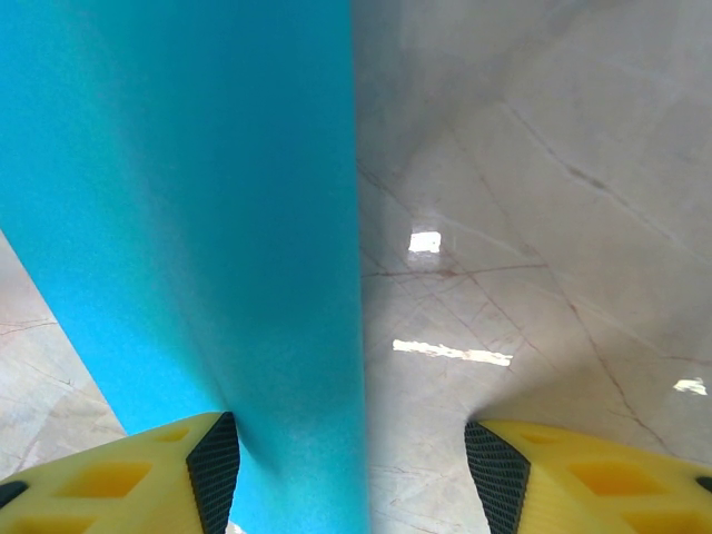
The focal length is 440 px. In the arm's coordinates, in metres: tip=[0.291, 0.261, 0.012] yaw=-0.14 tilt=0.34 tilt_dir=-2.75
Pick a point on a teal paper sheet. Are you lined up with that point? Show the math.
Teal paper sheet: pixel (179, 214)
Where the gripper would land: (360, 424)
Offset right in the picture ≈ -0.032 m
Offset up in the picture ≈ 0.047 m
Picture right, in the arm's axes = (cos(yaw), sin(yaw)) = (cos(-0.14), sin(-0.14)) = (0.990, -0.140)
Picture up, in the arm's axes = (-sin(yaw), cos(yaw)) = (0.140, 0.990)
Move = offset right * picture right + offset up * picture up = -0.032 * (0.990, -0.140) + 0.047 * (0.140, 0.990) = (-0.025, 0.051) m
Goal = tip + move = (0.291, 0.261) + (-0.025, 0.051) = (0.266, 0.312) m
Distance to move = sqrt((-0.025)^2 + 0.051^2) = 0.057 m
Lined up (within 0.02 m)? 0.057 >= 0.02, so no
